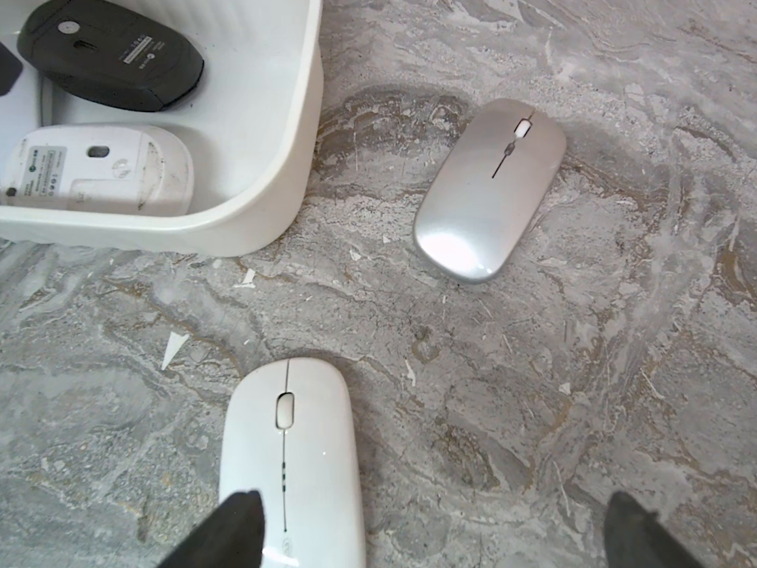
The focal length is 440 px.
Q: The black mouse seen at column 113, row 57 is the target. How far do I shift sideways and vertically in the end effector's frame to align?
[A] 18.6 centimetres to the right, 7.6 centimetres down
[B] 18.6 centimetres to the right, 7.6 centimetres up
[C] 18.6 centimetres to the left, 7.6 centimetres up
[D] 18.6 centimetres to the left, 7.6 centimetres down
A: C
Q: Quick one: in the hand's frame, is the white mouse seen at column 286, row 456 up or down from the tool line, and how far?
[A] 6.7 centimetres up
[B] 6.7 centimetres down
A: B
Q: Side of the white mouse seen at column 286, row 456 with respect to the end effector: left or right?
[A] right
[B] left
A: B
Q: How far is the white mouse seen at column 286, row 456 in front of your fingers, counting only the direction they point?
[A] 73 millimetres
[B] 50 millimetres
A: A
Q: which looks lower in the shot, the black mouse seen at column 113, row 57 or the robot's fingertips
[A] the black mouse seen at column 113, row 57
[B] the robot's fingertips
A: B
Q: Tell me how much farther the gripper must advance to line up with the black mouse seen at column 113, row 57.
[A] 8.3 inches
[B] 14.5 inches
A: A
